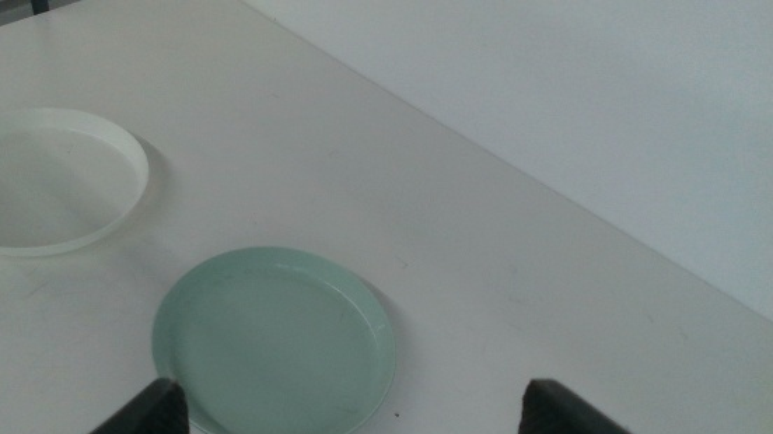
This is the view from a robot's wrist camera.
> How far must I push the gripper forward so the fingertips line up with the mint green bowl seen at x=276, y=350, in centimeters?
About 34.1 cm along the axis.
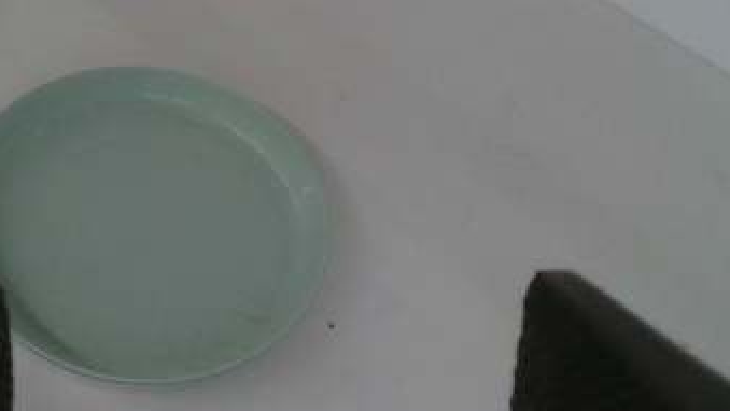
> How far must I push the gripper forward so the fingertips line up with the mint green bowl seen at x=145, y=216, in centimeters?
About 34.5 cm along the axis.
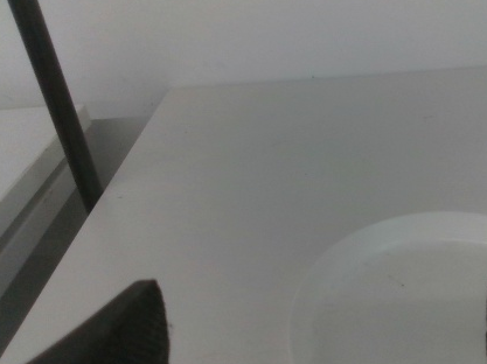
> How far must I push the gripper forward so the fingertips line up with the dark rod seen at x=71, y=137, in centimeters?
About 29.6 cm along the axis.
